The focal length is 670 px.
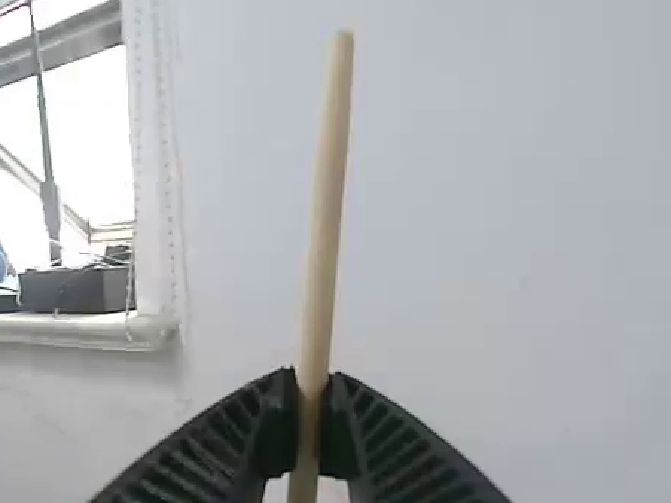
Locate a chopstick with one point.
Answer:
[322, 194]

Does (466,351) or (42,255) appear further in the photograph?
(42,255)

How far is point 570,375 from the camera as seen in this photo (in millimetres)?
443

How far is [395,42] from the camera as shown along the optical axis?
491mm

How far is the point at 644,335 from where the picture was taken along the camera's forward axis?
41.4 centimetres

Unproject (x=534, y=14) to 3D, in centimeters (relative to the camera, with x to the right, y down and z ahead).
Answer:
(12.8, -15.3, 43.0)

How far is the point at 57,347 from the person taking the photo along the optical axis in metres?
0.79

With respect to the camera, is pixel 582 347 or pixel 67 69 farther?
pixel 67 69

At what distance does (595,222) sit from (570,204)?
0.064 feet

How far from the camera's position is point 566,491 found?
45.3 cm

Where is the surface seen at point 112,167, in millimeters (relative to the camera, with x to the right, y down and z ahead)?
(-264, -99, 804)

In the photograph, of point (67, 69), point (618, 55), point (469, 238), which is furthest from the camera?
point (67, 69)

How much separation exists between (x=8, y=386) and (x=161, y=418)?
291 mm

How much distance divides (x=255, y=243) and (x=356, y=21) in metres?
0.20

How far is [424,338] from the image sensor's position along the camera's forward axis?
50.4cm

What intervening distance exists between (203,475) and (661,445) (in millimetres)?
400

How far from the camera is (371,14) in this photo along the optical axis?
500 millimetres

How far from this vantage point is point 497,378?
473mm
